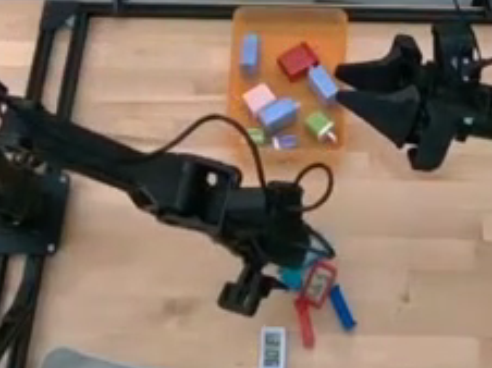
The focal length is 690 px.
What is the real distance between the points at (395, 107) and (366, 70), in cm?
7.2
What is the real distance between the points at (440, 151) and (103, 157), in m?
0.345
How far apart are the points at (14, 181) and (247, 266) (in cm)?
31.9
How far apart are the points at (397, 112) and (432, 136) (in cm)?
5.8
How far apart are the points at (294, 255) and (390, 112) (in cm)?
25.4
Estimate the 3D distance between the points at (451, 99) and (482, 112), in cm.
3.5
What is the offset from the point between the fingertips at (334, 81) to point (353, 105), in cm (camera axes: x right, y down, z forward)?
1.8, 2.5, -2.4
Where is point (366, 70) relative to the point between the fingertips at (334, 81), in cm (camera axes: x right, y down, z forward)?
3.5, -1.3, 2.9
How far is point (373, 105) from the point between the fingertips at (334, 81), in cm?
5.3
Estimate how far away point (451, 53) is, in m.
0.658
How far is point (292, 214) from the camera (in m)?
0.796
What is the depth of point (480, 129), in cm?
70.4
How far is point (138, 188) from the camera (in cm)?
73.8
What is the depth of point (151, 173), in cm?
74.6
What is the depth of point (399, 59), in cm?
72.4
